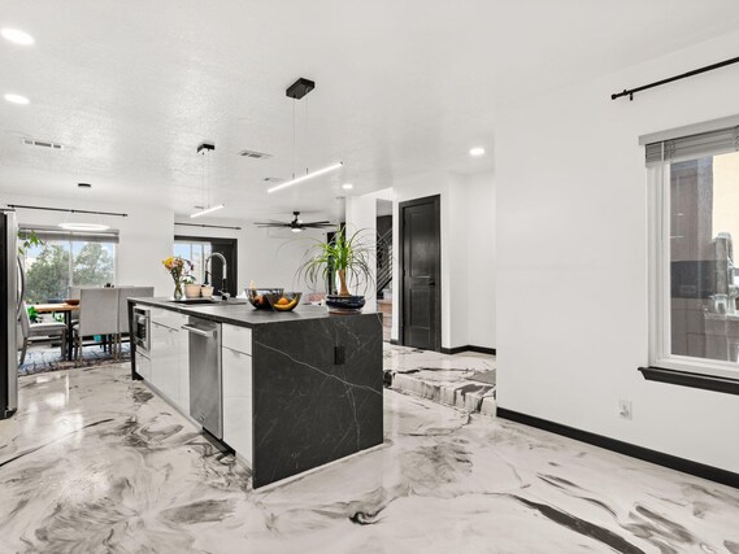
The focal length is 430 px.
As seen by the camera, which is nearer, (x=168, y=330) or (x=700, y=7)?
(x=700, y=7)

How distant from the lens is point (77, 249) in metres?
7.67

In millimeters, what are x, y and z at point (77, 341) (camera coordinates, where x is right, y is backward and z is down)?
(-3800, -5535, 844)

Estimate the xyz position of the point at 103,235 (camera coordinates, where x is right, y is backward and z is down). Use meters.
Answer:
(-4.86, -7.78, -0.76)

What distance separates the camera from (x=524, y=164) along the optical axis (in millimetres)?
3341

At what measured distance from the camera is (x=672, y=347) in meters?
2.75

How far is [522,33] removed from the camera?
7.98 feet

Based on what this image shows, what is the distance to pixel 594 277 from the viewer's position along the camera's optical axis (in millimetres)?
2938

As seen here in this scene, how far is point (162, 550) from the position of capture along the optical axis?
178cm

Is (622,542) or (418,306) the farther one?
(418,306)

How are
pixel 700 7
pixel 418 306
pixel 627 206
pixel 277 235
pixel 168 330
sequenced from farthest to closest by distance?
pixel 277 235
pixel 418 306
pixel 168 330
pixel 627 206
pixel 700 7

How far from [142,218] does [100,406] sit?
528cm

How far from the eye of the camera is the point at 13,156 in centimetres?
472

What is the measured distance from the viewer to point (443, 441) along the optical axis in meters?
2.99

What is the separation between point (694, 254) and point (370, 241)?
17.4 ft

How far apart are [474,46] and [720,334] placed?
225 cm

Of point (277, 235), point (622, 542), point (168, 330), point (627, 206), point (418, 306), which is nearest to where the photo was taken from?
point (622, 542)

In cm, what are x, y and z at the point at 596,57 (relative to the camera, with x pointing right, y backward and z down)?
(141, -270, -136)

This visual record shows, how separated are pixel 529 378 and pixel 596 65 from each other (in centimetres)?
220

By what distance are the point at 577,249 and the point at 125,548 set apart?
307cm

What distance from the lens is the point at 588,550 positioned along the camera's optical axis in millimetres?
1809

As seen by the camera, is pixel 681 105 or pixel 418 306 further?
pixel 418 306

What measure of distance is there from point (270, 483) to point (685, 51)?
3.44m
